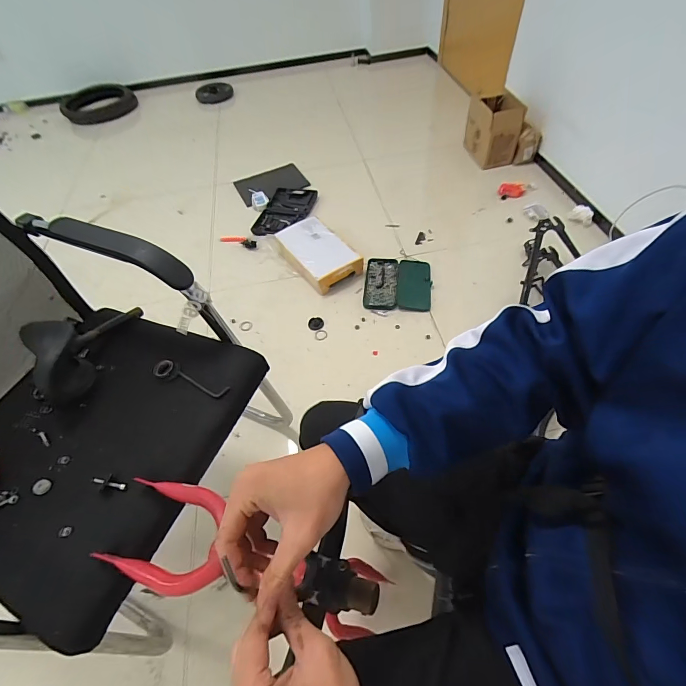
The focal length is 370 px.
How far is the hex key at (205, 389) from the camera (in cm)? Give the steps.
Edge pixels: (177, 374), (229, 391)
Actual span ≈ 9.7 cm
Span in pixels = √((229 - 177)² + (391 - 374)²) = 55 px
Depth = focal length · actual span / span in pixels = 370 · 9.7 / 55 = 65.3 cm
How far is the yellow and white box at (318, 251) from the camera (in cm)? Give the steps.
Edge pixels: (289, 226), (344, 278)
Actual span ≈ 29.9 cm
Span in pixels = √((344 - 289)² + (278 - 226)²) = 76 px
Depth = focal length · actual span / span in pixels = 370 · 29.9 / 76 = 145.6 cm
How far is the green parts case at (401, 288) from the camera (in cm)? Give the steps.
Edge pixels: (364, 284), (431, 284)
Actual span ≈ 25.5 cm
Span in pixels = 431 - 364 = 67 px
Depth = focal length · actual span / span in pixels = 370 · 25.5 / 67 = 140.8 cm
